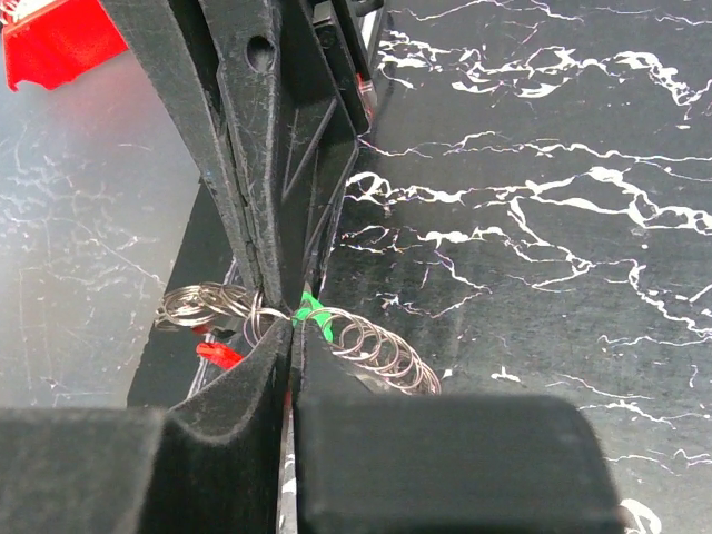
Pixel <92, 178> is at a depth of 44.4 cm.
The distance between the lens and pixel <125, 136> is 45.8 cm.
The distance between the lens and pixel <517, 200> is 35.3 cm.
